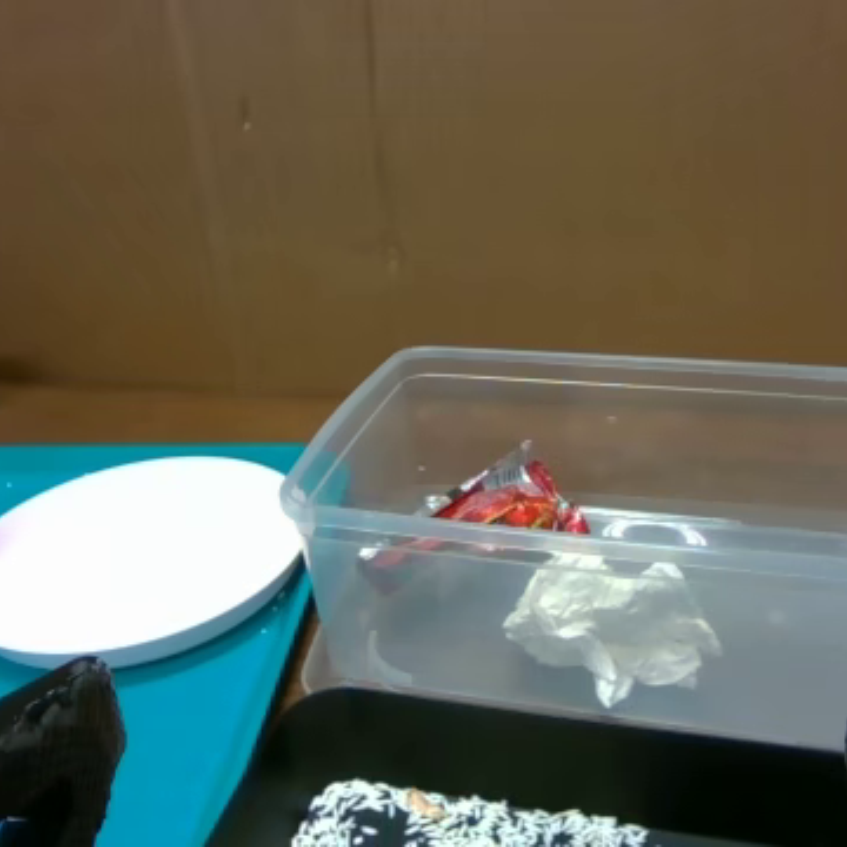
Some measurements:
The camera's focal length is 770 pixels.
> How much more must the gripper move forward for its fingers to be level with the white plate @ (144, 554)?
28.9 centimeters
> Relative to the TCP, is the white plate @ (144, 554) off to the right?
no
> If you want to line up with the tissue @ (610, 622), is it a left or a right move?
right
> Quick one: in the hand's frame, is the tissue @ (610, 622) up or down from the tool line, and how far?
down 12.3 centimeters
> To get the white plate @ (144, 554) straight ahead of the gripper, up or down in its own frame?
down
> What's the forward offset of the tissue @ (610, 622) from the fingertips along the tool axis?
16.6 centimeters
